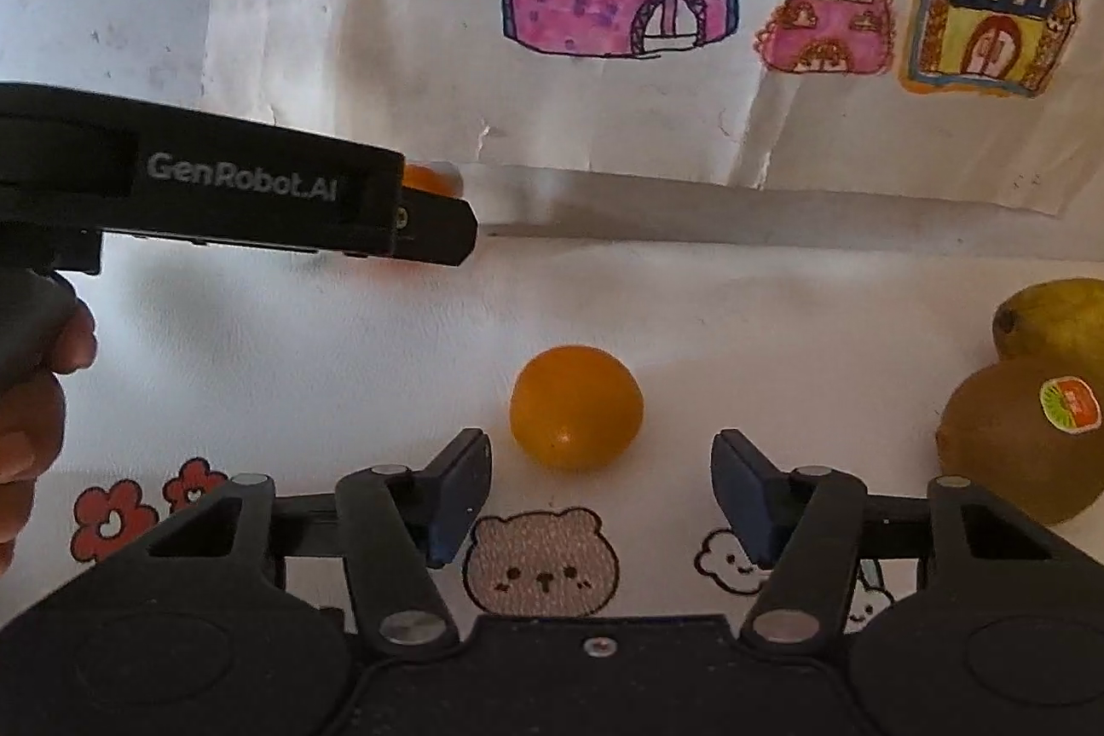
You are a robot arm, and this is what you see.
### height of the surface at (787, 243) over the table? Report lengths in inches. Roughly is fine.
0 inches

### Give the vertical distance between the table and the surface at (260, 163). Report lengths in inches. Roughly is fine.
4 inches

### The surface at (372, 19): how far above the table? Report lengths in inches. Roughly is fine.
3 inches

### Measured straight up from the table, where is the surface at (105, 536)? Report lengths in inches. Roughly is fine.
0 inches

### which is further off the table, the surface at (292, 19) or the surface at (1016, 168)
the surface at (292, 19)

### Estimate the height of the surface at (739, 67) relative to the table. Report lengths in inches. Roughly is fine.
3 inches

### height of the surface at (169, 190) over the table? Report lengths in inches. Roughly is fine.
4 inches

